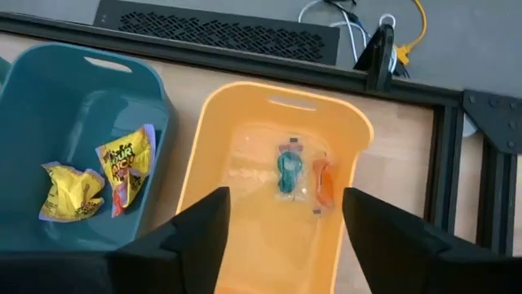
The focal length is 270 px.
If the gripper and the yellow packet located at (71, 204) were listed in the camera's left-to-right order, would the yellow packet located at (71, 204) come first?
Answer: Yes
Seen from the wrist camera, should the robot steer its gripper right or left to retreat from the yellow packet located at (71, 204)?
Answer: Right
